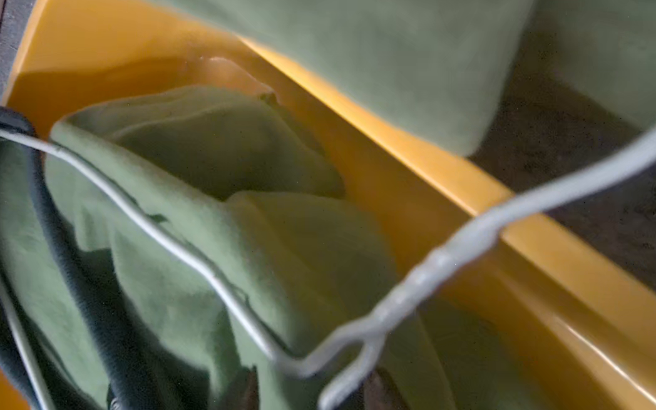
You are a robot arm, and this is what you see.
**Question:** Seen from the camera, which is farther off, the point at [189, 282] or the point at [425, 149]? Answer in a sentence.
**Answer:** Of the point at [189, 282] and the point at [425, 149], the one farther from the camera is the point at [189, 282].

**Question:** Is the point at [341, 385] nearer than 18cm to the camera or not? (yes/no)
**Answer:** Yes.

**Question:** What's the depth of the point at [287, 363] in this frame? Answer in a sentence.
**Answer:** The estimated depth of the point at [287, 363] from the camera is 10.6cm.

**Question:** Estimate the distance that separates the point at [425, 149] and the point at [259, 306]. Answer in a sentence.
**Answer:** As the crow flies, the point at [425, 149] to the point at [259, 306] is 5.8cm.

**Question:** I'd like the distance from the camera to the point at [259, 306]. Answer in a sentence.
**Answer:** In this image, the depth of the point at [259, 306] is roughly 11.3cm.

